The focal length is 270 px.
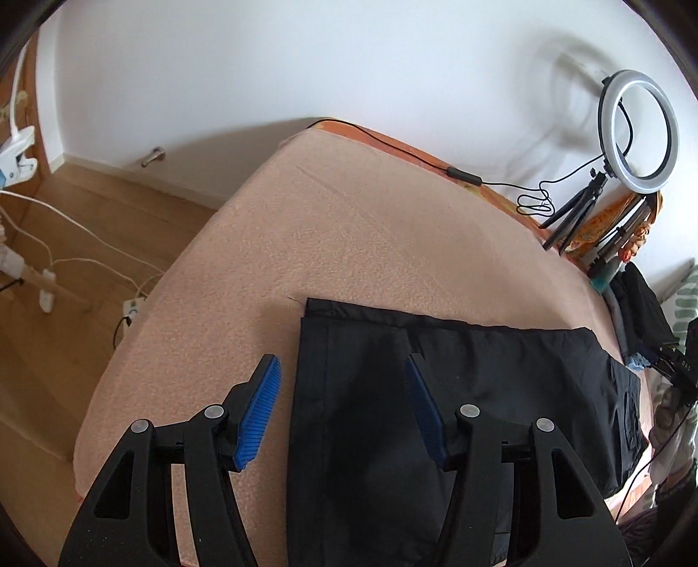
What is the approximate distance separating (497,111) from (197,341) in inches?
22.16

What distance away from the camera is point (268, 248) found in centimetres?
21.4

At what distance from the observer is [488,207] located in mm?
406

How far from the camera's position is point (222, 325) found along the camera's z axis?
0.546 ft

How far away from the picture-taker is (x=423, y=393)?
0.086m

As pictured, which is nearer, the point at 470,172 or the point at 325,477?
the point at 325,477

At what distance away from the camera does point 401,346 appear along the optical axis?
19.2cm

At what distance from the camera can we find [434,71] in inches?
13.18

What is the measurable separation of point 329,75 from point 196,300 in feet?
1.522

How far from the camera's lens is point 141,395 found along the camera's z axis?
0.122 meters

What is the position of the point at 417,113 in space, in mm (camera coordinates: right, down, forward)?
(136, -328, 410)

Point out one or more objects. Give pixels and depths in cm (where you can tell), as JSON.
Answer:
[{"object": "lamp", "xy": [18, 148]}, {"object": "peach-covered bed", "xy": [349, 227], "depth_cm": 25.8}]

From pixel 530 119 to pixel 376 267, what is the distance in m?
0.457

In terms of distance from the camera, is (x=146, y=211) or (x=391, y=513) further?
(x=146, y=211)

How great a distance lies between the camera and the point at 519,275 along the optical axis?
1.038 feet

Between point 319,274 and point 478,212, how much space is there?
30.6cm

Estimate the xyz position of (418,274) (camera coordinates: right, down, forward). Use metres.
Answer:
(0.070, -0.015, 0.248)

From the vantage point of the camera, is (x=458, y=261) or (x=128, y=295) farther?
(x=128, y=295)
